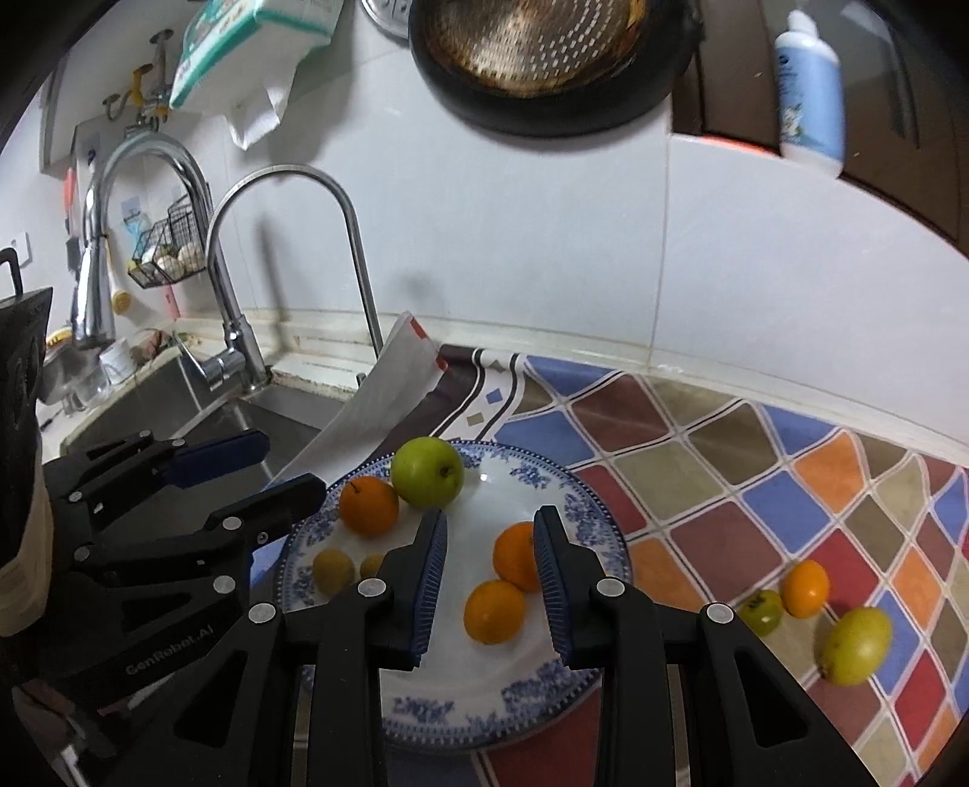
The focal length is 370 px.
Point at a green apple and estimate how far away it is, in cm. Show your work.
Position in the image: (425, 468)
Edges: (390, 472), (463, 472)
Size in the image = 463 − 390 = 73 px
Physical size ≈ 4.8 cm
Distance from the camera = focal length × physical size / size in the image = 370 × 4.8 / 73 = 24.3 cm
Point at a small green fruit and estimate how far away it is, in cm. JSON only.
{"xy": [762, 610], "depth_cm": 14.4}
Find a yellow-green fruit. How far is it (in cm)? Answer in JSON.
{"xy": [334, 569], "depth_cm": 19.3}
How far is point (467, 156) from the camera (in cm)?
26.6
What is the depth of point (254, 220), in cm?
41.1
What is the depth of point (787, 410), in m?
0.25
